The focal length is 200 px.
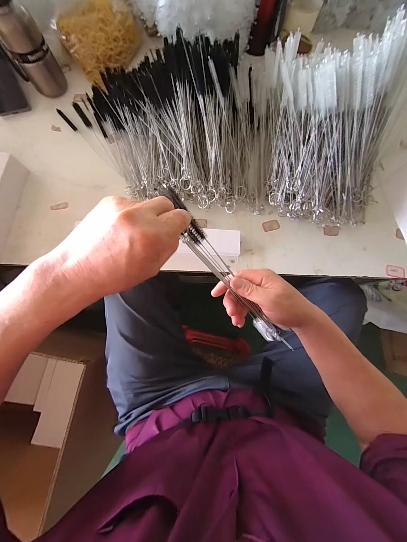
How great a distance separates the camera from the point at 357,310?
459mm

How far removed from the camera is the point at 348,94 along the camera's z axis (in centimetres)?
38.5

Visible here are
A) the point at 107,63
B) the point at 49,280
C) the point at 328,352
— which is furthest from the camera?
the point at 107,63

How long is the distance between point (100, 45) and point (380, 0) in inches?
28.17

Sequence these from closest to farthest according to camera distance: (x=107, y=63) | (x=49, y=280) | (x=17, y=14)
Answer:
(x=49, y=280), (x=17, y=14), (x=107, y=63)

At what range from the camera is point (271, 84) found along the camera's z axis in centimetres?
43.6

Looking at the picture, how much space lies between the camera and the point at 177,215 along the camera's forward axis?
18.8 centimetres

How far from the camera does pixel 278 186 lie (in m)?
0.421

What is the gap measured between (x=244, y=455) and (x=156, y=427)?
18.6 cm

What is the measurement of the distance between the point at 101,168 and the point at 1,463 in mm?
998

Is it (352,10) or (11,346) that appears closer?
(11,346)

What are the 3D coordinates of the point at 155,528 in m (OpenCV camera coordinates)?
(-0.040, 0.215, 0.169)

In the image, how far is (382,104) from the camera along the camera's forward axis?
0.387m

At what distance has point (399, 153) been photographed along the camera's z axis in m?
0.461

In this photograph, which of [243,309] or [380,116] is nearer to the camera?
[243,309]

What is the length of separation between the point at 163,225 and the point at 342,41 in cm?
75.0

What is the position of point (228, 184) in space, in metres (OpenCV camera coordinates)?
(0.051, -0.179, 0.421)

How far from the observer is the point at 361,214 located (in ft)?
1.421

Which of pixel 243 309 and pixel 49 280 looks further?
pixel 243 309

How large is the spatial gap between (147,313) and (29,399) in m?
0.782

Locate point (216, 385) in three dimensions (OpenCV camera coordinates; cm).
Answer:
(2.5, 21.9, 38.8)

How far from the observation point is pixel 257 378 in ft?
1.321

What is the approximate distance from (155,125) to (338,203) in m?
0.412
